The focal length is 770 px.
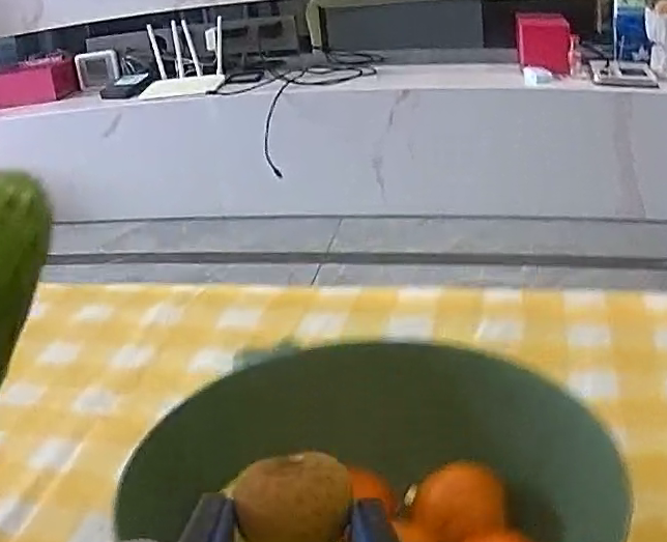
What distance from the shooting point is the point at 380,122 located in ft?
5.617

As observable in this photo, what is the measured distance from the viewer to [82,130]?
72.73 inches

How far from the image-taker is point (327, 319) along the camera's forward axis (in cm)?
55.1

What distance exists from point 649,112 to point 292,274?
85.4 centimetres

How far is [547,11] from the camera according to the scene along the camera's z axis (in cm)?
181.1

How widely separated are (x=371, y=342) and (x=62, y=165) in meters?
1.718

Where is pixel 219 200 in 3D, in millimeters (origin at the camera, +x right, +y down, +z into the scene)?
(-274, -171, 1856)

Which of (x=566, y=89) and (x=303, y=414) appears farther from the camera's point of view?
(x=566, y=89)

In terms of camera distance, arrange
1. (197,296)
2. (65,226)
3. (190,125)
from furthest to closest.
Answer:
(65,226) → (190,125) → (197,296)

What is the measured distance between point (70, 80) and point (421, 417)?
6.336 ft

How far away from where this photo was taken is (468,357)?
355mm

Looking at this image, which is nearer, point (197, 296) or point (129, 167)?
point (197, 296)

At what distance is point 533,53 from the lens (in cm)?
173.2

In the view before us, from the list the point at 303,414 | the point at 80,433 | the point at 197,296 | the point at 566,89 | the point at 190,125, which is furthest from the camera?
the point at 190,125

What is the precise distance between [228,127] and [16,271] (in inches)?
63.73

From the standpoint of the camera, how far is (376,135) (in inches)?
67.93

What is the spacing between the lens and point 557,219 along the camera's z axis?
172.7 centimetres

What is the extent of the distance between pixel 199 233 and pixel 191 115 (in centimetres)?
28.0

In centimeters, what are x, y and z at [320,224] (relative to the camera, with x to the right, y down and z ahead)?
(-3.0, -10.9, 180.8)

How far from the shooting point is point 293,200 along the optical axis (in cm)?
182.4

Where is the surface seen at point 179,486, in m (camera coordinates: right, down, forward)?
(-0.064, 0.090, 0.312)

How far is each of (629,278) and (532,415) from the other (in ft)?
4.051

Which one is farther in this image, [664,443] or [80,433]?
[80,433]
